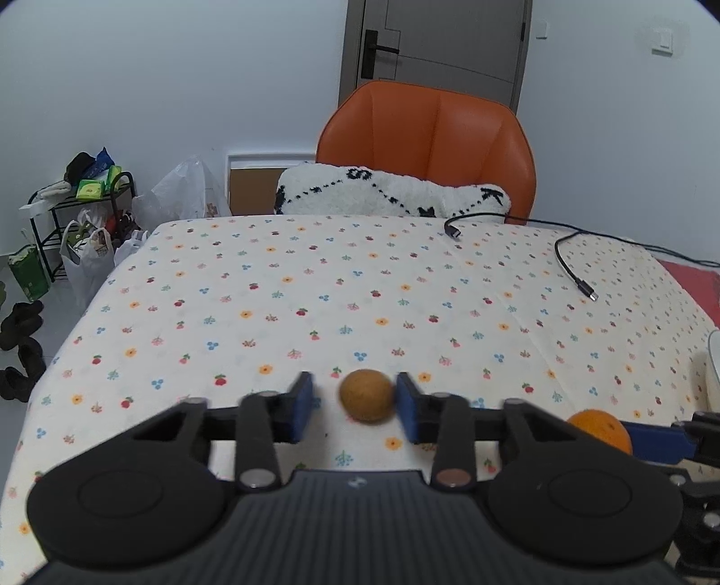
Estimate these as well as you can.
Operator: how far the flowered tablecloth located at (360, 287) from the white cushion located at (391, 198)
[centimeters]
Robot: 42.8 cm
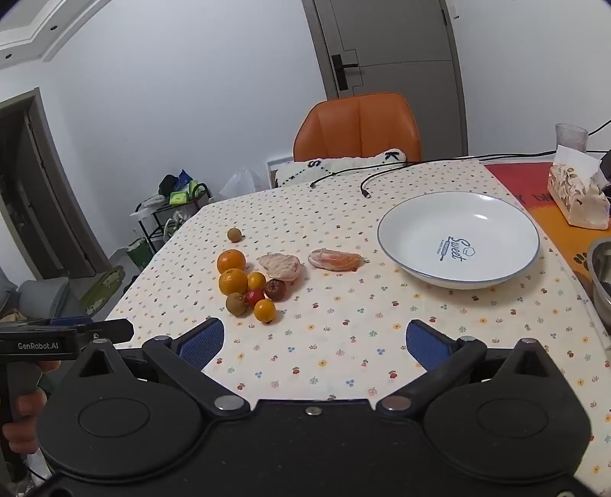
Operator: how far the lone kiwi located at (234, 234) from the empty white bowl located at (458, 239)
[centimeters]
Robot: 36.7 cm
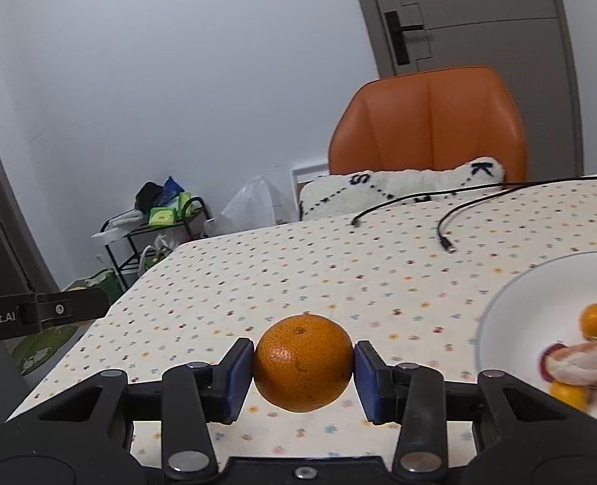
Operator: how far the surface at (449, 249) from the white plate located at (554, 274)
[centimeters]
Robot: 15.0 cm
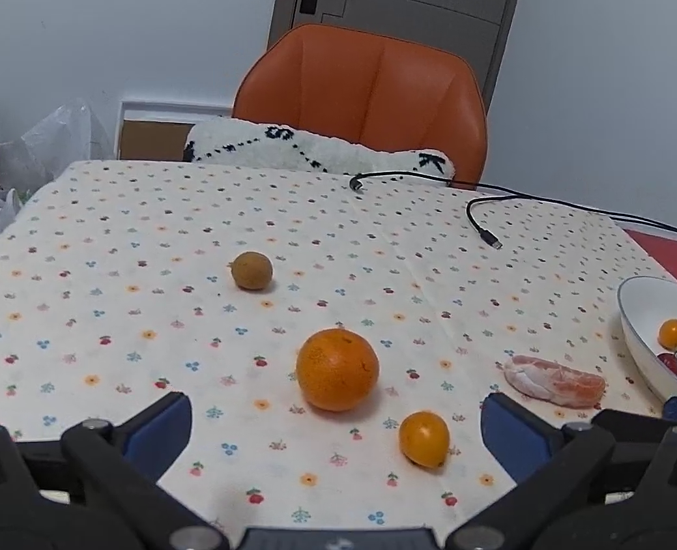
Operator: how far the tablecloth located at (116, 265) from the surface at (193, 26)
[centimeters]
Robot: 144.4 cm
